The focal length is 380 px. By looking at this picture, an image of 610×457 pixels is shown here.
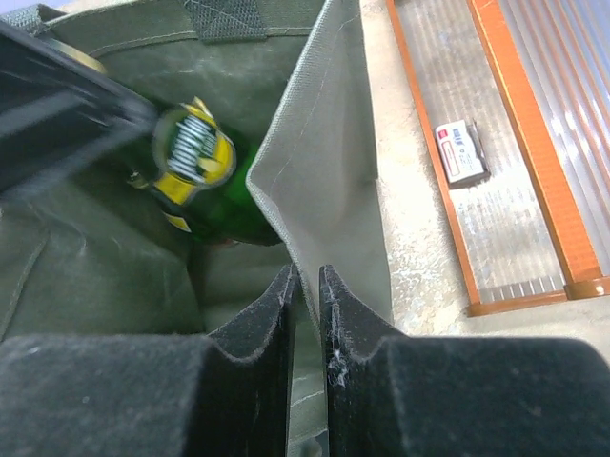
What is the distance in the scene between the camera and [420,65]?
47.5 cm

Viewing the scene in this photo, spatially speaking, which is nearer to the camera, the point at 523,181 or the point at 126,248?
the point at 126,248

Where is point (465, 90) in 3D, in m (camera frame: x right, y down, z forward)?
(0.188, -0.174, 0.454)

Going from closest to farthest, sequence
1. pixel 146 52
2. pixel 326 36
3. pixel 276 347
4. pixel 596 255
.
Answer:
pixel 276 347
pixel 326 36
pixel 146 52
pixel 596 255

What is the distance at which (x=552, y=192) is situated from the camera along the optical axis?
25.3 centimetres

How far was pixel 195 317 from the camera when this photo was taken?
0.405m

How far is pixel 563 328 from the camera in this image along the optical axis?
14.59 inches

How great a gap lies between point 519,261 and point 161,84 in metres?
0.375

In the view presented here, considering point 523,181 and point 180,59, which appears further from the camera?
point 523,181

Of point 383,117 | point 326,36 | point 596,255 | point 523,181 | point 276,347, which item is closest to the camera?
point 276,347

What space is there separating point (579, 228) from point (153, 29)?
28.6cm

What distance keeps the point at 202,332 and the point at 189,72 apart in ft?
0.975

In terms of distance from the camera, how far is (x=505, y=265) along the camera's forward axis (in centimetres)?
39.6

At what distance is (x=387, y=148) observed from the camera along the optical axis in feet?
1.499

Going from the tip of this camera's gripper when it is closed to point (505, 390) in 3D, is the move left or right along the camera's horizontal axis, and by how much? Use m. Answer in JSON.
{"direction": "right", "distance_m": 0.018}

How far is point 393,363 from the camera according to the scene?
0.114 feet

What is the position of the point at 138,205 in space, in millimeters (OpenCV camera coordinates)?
(-150, -25, 324)

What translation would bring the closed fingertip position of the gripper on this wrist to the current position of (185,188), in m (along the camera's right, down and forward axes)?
(-0.066, -0.039, 0.049)

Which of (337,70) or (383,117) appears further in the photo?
(383,117)

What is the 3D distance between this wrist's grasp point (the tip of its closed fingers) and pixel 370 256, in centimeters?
26.1

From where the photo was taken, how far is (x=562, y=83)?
415 mm

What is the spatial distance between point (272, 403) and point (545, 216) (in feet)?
0.839

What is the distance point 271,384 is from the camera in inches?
2.57

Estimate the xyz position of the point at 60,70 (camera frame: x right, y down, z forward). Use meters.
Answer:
(-0.096, -0.062, 0.141)

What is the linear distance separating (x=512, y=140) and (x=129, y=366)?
18.89 inches

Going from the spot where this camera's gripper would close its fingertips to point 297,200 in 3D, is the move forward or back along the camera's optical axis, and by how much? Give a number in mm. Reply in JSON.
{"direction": "forward", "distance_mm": 32}

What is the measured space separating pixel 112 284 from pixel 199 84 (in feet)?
0.504
